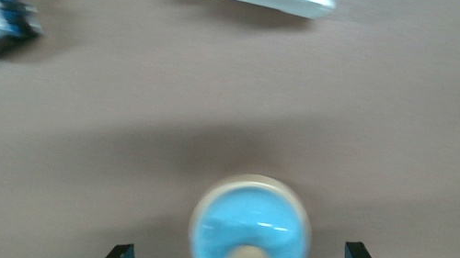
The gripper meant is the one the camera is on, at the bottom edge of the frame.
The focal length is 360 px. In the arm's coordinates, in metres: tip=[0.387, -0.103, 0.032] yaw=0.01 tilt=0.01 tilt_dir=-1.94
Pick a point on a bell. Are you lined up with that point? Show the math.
Bell: at (248, 245)
Where the gripper would land: (240, 249)
Offset right in the image ≈ 0.004 m
Offset up in the image ≈ 0.001 m
Image right, in the arm's axes = (cos(yaw), sin(yaw)) = (cos(0.01), sin(0.01)) = (1.000, 0.010)
Image up, in the arm's axes = (-sin(yaw), cos(yaw)) = (-0.010, 1.000)
Move = offset right × image right + offset up × image up = 0.004 × (1.000, 0.010) + 0.001 × (-0.010, 1.000) = (0.004, 0.001) m
New position = tip + move = (0.387, -0.103) + (0.004, 0.001) = (0.391, -0.102) m
Distance to move = √(0.004² + 0.001²) = 0.004 m
Lined up (within 0.02 m)? 0.004 < 0.02, so yes
